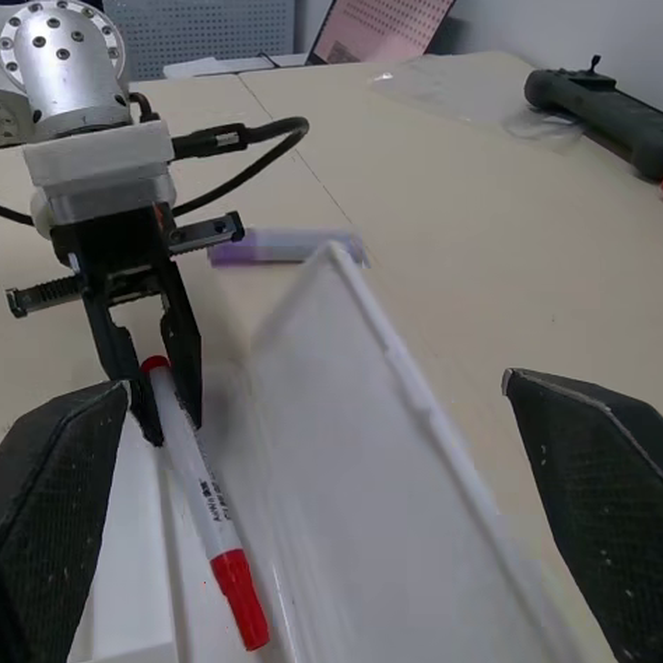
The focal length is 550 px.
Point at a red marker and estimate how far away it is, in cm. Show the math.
Location: (206, 500)
Edge pixels: (151, 357), (261, 646)
Size in the image = sqrt((261 - 151)**2 + (646 - 357)**2) = 309 px
Physical size ~ 12.8 cm
Depth = focal length * physical size / size in the image = 550 * 12.8 / 309 = 22.8 cm
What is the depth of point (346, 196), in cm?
46.4
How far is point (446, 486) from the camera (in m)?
0.169
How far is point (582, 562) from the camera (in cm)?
7.8
